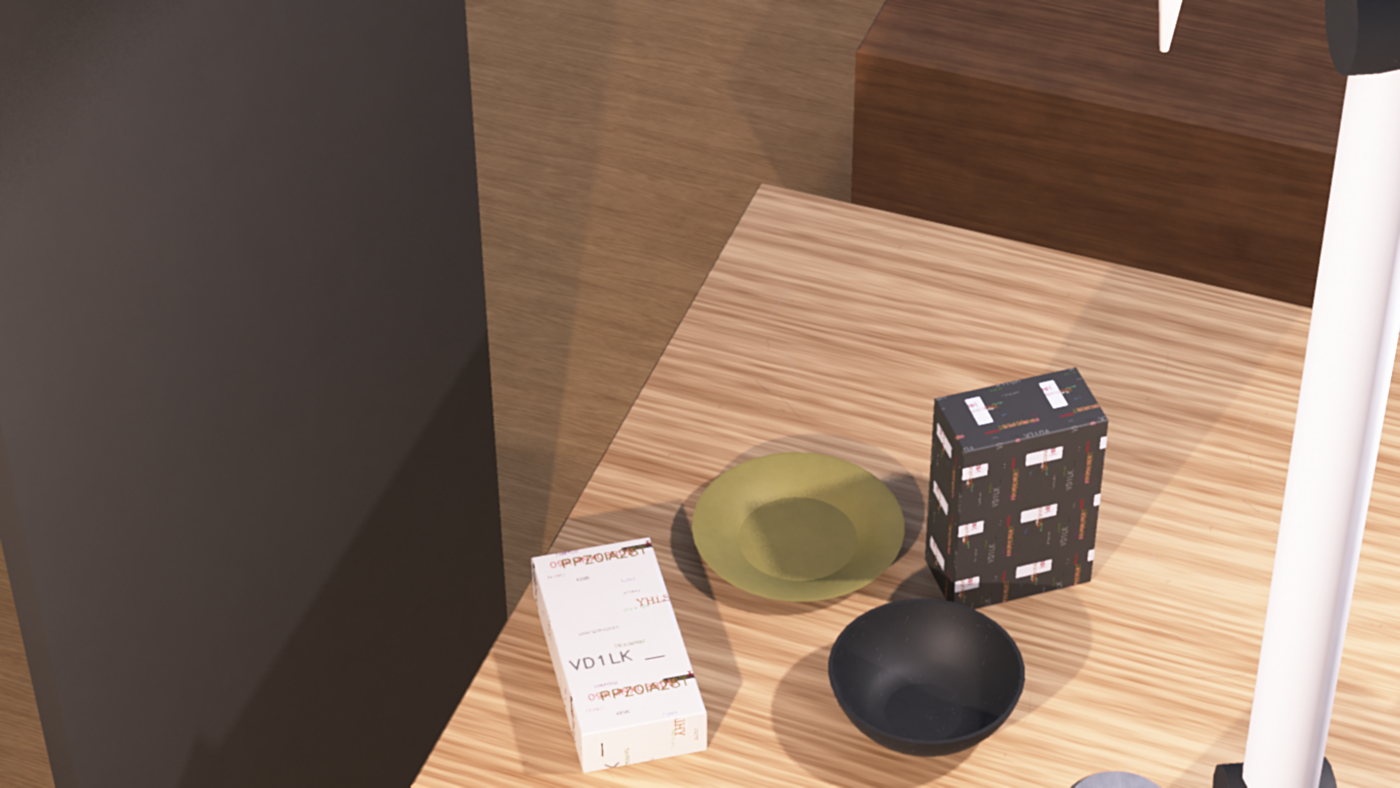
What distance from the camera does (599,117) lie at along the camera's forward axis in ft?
13.073

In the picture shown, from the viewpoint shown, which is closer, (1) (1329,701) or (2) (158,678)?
(1) (1329,701)

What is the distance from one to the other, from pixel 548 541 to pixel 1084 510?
130.1 centimetres

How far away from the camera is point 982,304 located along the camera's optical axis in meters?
2.478

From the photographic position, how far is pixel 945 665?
217.9 centimetres

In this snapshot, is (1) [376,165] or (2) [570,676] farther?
(1) [376,165]

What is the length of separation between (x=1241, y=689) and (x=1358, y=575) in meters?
0.147

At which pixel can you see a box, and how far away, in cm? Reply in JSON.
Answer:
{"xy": [1015, 488], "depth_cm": 216.1}

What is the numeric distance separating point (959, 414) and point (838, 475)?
188mm

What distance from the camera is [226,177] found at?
2240mm

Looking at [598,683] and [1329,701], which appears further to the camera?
[598,683]

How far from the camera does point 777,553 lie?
2.269m

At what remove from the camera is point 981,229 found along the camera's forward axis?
140.80 inches

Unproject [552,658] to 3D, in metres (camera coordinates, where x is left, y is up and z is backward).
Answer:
(0.103, -0.184, -2.191)

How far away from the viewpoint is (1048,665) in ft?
7.190

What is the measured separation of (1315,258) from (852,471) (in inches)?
49.92

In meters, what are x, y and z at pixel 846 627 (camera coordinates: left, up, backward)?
(-0.100, -0.160, -2.155)

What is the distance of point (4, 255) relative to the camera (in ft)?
6.428
